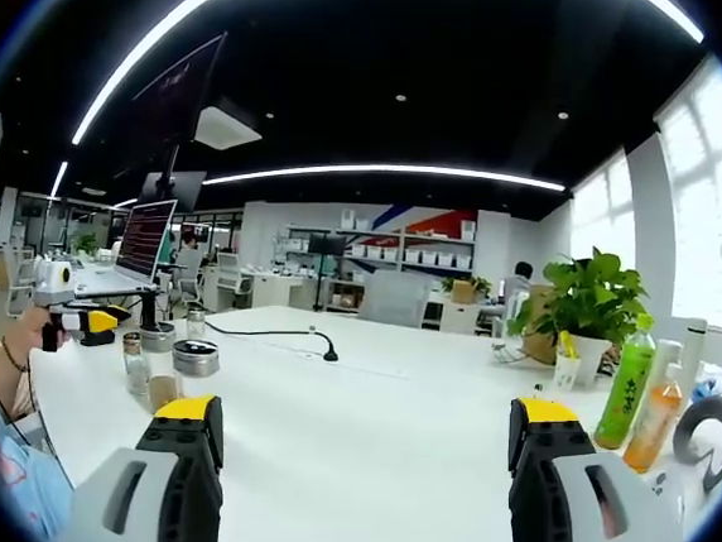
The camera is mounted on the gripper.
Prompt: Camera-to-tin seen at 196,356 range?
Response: roughly 22 centimeters

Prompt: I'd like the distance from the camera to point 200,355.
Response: roughly 23 centimeters

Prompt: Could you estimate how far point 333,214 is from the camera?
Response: roughly 563 centimeters

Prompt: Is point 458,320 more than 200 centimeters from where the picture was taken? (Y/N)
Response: Y

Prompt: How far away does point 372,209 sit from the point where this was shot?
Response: roughly 551 centimeters

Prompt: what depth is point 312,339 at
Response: roughly 78 centimeters

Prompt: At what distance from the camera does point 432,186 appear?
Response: roughly 478 centimeters

